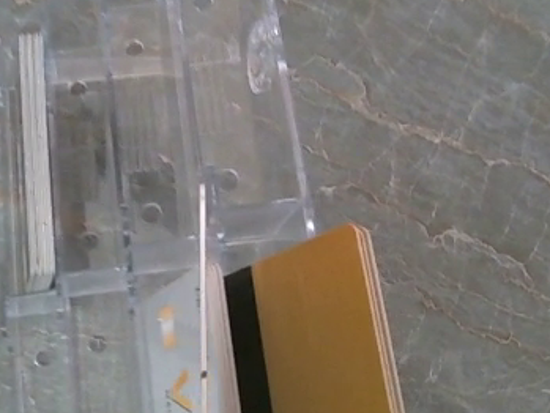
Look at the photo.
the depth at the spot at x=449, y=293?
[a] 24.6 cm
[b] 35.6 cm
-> a
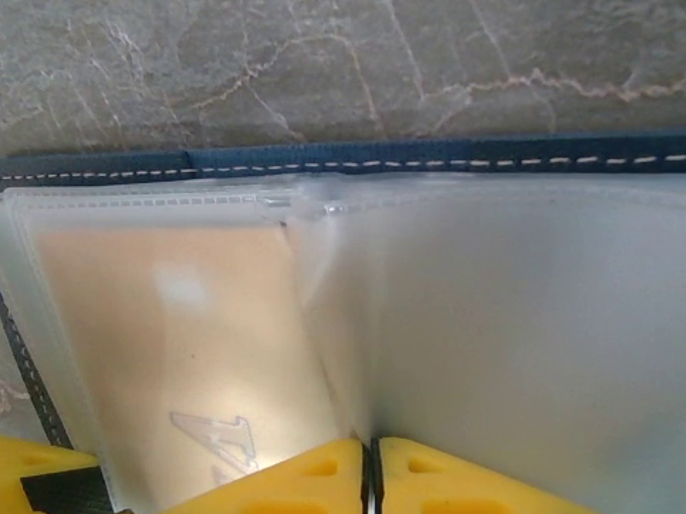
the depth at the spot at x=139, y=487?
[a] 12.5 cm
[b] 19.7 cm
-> a
